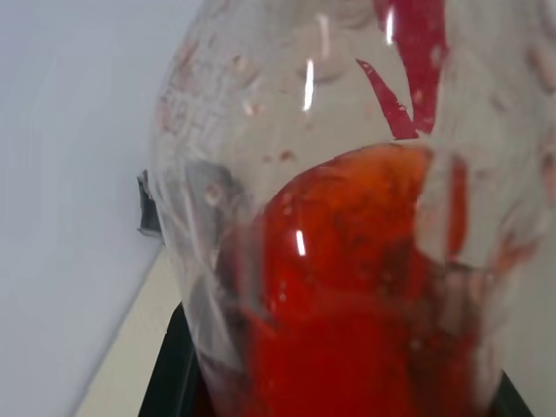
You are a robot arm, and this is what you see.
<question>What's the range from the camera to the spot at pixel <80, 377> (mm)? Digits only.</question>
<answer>502</answer>
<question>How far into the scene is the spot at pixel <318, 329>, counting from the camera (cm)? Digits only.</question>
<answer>6.9</answer>
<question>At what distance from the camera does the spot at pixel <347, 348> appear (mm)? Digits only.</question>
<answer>68</answer>
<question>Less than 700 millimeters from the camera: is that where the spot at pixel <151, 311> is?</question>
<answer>Yes</answer>
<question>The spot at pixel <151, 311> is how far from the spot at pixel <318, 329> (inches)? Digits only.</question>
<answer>19.4</answer>
